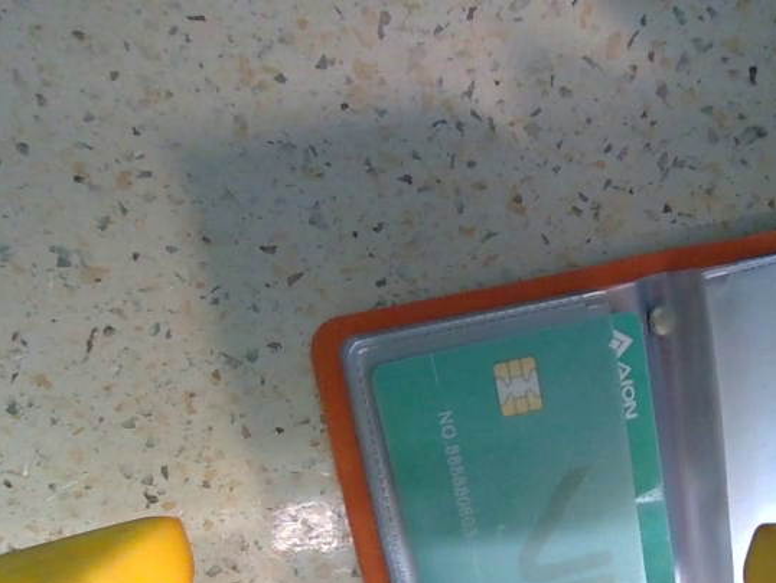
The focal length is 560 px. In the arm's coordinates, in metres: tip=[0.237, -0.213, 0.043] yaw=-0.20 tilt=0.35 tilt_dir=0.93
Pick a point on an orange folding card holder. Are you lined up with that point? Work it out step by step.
Orange folding card holder: pixel (332, 338)
Spot straight below the gripper: (450, 495)
Gap right in the picture ≈ -0.023 m
Gap up in the picture ≈ 0.032 m
Picture right, in the arm's axes = (cos(yaw), sin(yaw)) = (cos(-0.20), sin(-0.20)) = (0.980, -0.199)
Picture up, in the arm's axes = (-sin(yaw), cos(yaw)) = (0.199, 0.980)
Move = gap right × picture right + gap up × picture up = -0.023 × (0.980, -0.199) + 0.032 × (0.199, 0.980) = (-0.016, 0.036) m
New position = tip + move = (0.237, -0.213) + (-0.016, 0.036) = (0.221, -0.177) m
Distance to move = √((-0.016)² + 0.036²) = 0.039 m
Lined up (within 0.02 m)? 0.039 ≥ 0.02, so no
